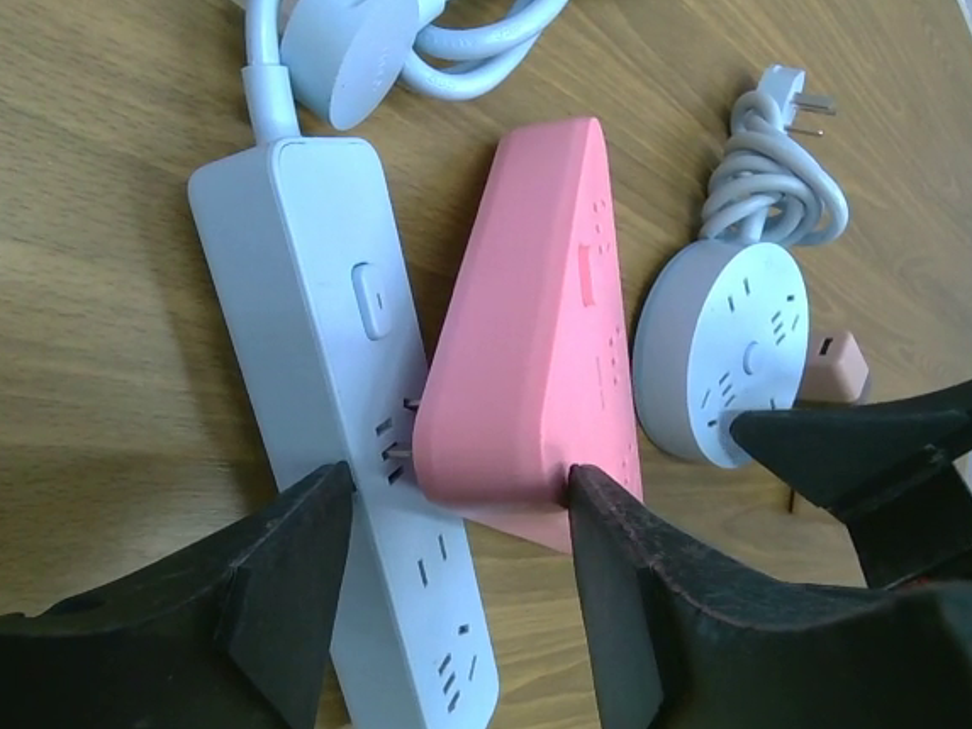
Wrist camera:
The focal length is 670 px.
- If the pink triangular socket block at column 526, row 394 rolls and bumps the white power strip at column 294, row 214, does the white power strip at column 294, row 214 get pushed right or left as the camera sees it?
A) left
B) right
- A)
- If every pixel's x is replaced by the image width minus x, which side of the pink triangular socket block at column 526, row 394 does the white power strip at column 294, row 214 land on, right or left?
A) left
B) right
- B)
